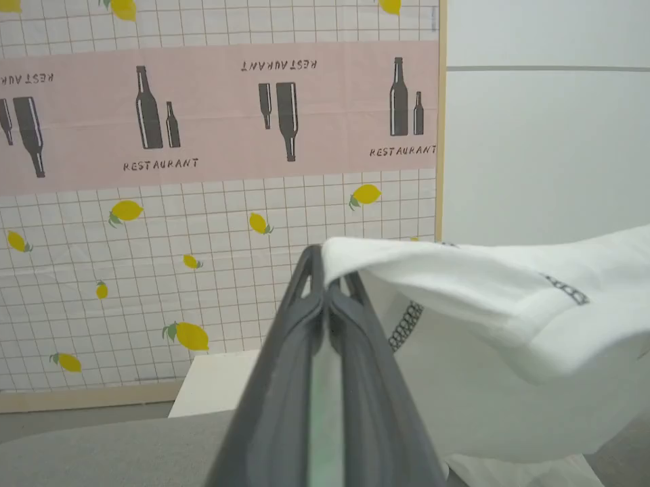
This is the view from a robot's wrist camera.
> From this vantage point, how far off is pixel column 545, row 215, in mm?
1131
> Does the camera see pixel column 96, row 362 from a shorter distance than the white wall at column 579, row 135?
Yes
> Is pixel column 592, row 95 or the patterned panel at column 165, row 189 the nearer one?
patterned panel at column 165, row 189
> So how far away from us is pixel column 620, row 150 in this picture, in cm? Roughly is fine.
110
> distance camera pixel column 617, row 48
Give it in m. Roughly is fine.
1.01
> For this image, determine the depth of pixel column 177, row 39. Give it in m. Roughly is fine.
0.70
